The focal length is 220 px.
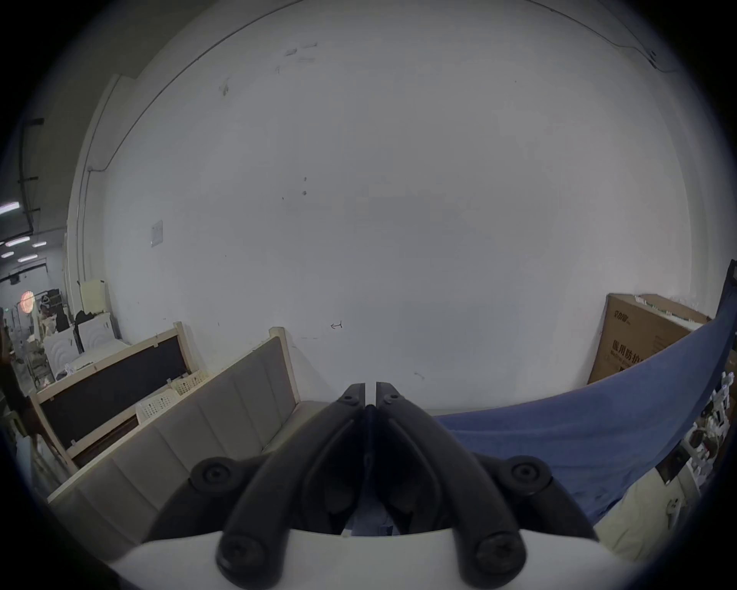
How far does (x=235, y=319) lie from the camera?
3.273 ft

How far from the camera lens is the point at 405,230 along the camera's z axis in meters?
0.738

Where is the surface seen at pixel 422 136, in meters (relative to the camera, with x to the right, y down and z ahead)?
(0.196, -0.576, 0.640)

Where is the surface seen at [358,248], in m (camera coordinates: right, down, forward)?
(-0.038, -0.175, 0.788)

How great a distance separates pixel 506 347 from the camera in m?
0.742

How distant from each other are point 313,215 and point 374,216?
0.792 ft

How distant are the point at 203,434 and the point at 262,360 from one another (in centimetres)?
37.0

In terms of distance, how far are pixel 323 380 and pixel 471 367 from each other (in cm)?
65.1

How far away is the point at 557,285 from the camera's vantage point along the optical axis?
2.114ft

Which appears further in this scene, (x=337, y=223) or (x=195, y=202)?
(x=195, y=202)

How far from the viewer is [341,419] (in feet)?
0.258

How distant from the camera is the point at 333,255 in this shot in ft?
2.673

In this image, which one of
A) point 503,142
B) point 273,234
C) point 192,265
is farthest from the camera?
point 192,265

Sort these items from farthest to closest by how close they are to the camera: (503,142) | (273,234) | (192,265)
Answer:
(192,265), (273,234), (503,142)

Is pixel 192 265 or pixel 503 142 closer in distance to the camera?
pixel 503 142

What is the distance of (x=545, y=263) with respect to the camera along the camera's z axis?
641mm

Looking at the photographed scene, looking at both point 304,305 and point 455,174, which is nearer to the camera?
point 455,174

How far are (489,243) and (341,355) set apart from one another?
734mm

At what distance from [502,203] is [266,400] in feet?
3.758

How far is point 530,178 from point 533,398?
932 mm

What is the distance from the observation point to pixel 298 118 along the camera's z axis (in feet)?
2.330

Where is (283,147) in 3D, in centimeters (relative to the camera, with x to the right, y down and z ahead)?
(-36.8, -63.9, 75.4)

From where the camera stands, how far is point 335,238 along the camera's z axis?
0.799 meters
